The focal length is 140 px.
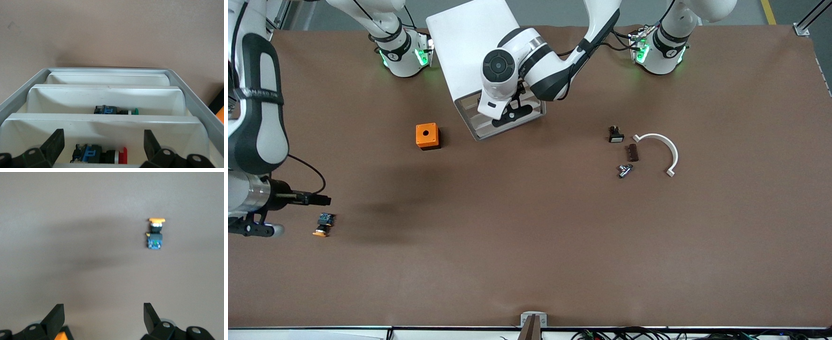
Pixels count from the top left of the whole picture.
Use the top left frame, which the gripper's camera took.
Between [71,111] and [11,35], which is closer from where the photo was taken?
[71,111]

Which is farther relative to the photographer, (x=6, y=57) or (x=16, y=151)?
(x=6, y=57)

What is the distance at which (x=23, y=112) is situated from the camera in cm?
20.7

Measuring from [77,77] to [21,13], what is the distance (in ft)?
0.53

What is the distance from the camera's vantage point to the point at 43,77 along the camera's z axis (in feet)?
0.89

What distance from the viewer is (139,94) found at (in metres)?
0.23

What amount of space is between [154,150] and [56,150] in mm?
90

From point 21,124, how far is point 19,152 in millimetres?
48

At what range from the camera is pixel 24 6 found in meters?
0.26

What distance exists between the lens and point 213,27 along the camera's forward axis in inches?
9.90

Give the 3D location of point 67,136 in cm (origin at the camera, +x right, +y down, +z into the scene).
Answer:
(-6.4, 7.2, 19.0)

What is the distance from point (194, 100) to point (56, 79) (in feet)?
0.85

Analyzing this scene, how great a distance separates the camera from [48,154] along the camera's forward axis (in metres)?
0.11

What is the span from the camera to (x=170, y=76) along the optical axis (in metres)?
0.28

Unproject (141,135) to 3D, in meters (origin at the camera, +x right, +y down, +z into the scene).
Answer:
(0.038, 0.068, 0.183)

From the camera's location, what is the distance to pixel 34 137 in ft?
0.62

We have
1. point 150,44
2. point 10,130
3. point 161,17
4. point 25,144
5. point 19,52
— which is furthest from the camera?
point 19,52
